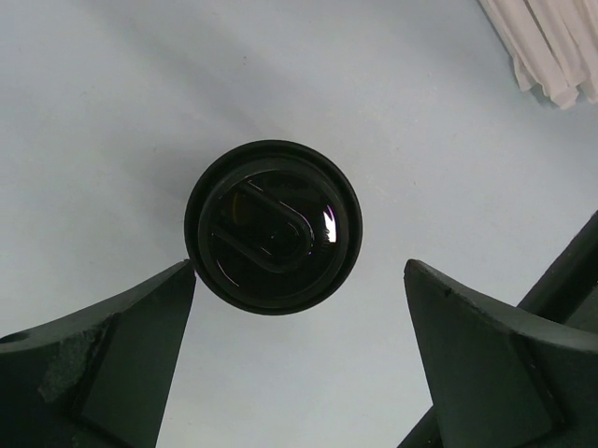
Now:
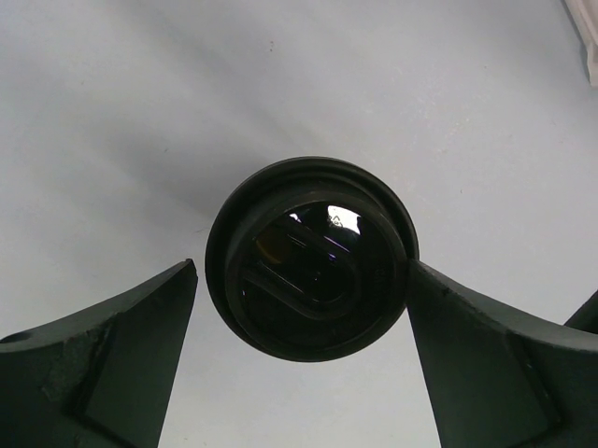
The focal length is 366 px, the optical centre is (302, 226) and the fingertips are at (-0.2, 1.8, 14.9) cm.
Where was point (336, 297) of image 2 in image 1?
[290, 253]
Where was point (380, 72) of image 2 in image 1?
[338, 80]
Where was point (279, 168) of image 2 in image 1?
[245, 147]
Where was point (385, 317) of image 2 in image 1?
[331, 270]
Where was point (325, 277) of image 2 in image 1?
[281, 236]
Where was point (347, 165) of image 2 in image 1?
[302, 146]
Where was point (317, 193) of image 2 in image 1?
[274, 164]
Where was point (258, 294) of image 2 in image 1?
[224, 248]
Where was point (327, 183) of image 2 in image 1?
[284, 159]
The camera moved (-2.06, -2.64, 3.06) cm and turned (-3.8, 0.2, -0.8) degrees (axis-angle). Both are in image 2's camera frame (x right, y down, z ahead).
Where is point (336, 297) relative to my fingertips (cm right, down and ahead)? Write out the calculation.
Match in image 1: (290, 253)
Lens distortion: small
Corrected for the turn = (290, 253) rotated by (3.8, -0.2, 0.8) degrees = (289, 229)
Disparity in y = 229 - 297 = -68 px
Pixels from centre = 229 - 226 = 3 px
Depth = (focal length × move down - pixels from centre × move ahead) / disparity = (366 × (-2.64) - 3 × 3.06) / (-68) = (-966.24 - 9.18) / (-68) = -975.42 / (-68) = 14.3 cm
Right of the camera = (x - centre x) × depth / focal length = (336 - 302) × 14.3 / 366 = 1.3 cm
Down from the camera = (y - centre y) × depth / focal length = (297 - 226) × 14.3 / 366 = 2.8 cm
From the fingertips = (right, down, depth) - fingertips = (1.3, 2.8, 14.3) - (-0.2, 1.8, 14.9) = (1.5, 1.0, -0.6) cm
Is that point where the fingertips would close? yes
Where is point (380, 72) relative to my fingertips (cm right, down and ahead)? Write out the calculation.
Match in image 1: (338, 80)
Lens distortion: small
Corrected for the turn = (338, 80) rotated by (3.8, -0.2, 0.8) degrees = (340, 52)
Disparity in x = 340 - 380 = -40 px
Pixels from centre = 340 - 302 = 38 px
Depth = (focal length × move right - pixels from centre × move ahead) / disparity = (366 × (-2.06) - 38 × 3.06) / (-40) = (-753.96 - 116.28) / (-40) = -870.24 / (-40) = 21.8 cm
Right of the camera = (x - centre x) × depth / focal length = (380 - 302) × 21.8 / 366 = 4.6 cm
Down from the camera = (y - centre y) × depth / focal length = (72 - 226) × 21.8 / 366 = -9.2 cm
From the fingertips = (right, down, depth) - fingertips = (4.6, -9.2, 21.8) - (-0.2, 1.8, 14.9) = (4.8, -11.0, 6.9) cm
Is that point where the fingertips would close? no
